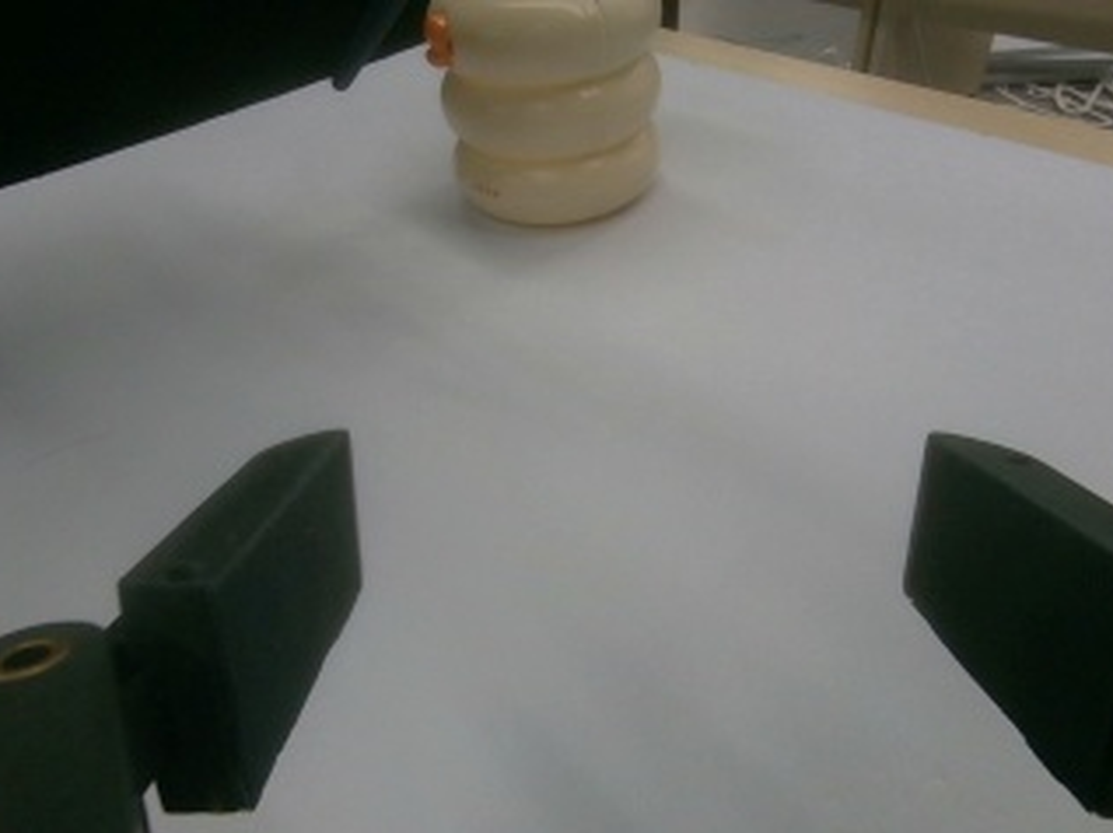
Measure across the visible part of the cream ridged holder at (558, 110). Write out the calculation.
Physical span ≈ 9.3 cm
Edges: (446, 113), (652, 113)
Span in pixels = 652 - 446 = 206 px
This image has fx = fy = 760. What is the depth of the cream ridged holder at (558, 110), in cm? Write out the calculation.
Distance = focal length × physical span / span in pixels = 760 × 9.3 / 206 = 34.3 cm
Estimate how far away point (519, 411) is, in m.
0.271
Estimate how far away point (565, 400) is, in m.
0.273
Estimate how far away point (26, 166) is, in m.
0.491
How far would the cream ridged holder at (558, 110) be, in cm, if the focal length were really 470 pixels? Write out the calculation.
Distance = focal length × physical span / span in pixels = 470 × 9.3 / 206 = 21.2 cm
